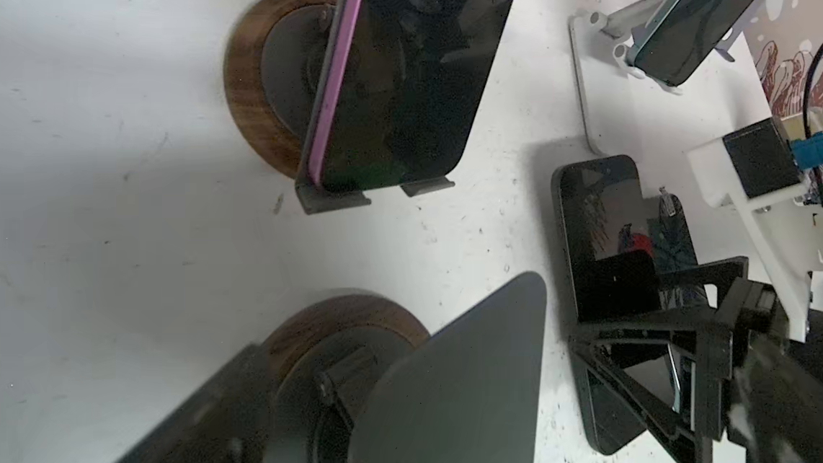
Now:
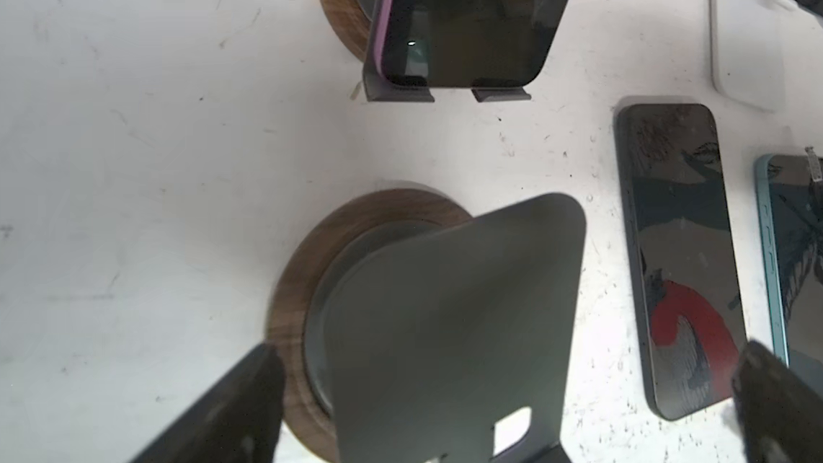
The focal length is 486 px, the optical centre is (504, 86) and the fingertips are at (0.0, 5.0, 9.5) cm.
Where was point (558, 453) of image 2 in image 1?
out of view
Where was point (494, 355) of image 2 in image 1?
[482, 436]
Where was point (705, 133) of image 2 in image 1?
[590, 189]
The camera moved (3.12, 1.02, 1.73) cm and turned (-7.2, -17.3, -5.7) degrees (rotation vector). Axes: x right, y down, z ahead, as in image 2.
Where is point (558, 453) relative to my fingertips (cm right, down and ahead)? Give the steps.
Match in image 1: out of view, so can't triangulate
Depth by eye ≈ 15.7 cm
Right of the camera ≈ 1.7 cm
Down from the camera ≈ 11.1 cm
Offset = (right, down, depth) − fingertips = (1.7, 11.1, 15.7) − (0.0, 5.0, 9.5) = (1.7, 6.1, 6.2) cm
Is that point where the fingertips would close? no
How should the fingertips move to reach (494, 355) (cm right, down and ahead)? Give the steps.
Match in image 1: (482, 436)
Lens distortion: small
Corrected for the turn = (482, 436) rotated by (7.2, 17.3, 5.7) degrees = (597, 360)
Disparity in x = 597 − 494 = 103 px
Pixels from centre = 597 − 504 = 93 px
Depth = (focal length × move right − pixels from centre × move ahead) / disparity = (486 × 3.12 − 93 × 1.73) / 103 = (1516.32 − 160.89) / 103 = 1355.43 / 103 = 13.2 cm
Right of the camera ≈ -0.3 cm
Down from the camera ≈ 6.8 cm
Offset = (right, down, depth) − fingertips = (-0.3, 6.8, 13.2) − (0.0, 5.0, 9.5) = (-0.3, 1.8, 3.7) cm
Is that point where the fingertips would close? no
